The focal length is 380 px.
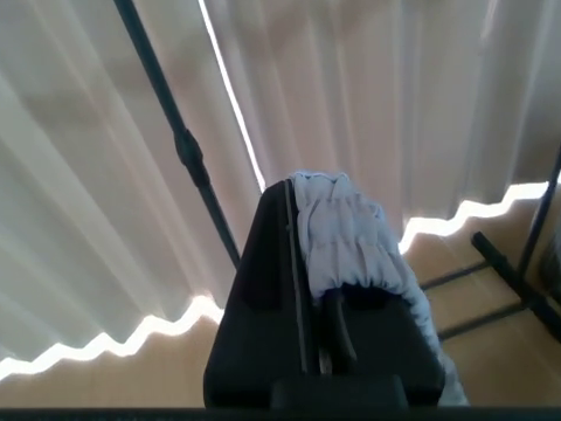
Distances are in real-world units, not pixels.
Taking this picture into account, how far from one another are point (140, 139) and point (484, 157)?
0.891 metres

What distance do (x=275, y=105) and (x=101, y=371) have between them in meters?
0.957

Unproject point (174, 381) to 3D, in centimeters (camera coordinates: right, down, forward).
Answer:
(-30.2, 48.7, 106.4)

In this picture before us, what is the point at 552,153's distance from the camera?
111.4cm

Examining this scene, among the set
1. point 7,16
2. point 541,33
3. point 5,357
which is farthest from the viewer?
point 5,357

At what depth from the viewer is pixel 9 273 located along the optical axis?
35.47 inches

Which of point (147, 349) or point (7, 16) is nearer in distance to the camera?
point (7, 16)

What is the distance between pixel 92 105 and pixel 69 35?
124mm

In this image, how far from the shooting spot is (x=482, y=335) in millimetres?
1046

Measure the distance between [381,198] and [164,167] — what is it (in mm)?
600

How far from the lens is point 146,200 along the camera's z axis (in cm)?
85.1

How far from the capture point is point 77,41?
23.84 inches

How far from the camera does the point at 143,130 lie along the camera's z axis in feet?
2.416

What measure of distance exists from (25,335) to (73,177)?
615 millimetres

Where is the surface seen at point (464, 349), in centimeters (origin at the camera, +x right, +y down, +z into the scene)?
(49.7, 37.5, 102.8)

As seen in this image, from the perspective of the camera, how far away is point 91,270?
961 mm

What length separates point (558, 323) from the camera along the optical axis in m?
1.014

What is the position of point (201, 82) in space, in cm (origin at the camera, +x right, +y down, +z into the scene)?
(-14.7, -23.8, 69.9)

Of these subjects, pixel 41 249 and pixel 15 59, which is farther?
pixel 41 249

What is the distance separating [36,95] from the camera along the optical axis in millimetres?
646

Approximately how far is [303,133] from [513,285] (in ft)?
2.619

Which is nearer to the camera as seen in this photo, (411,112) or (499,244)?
(411,112)

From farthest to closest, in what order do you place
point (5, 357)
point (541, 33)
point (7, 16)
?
1. point (5, 357)
2. point (541, 33)
3. point (7, 16)
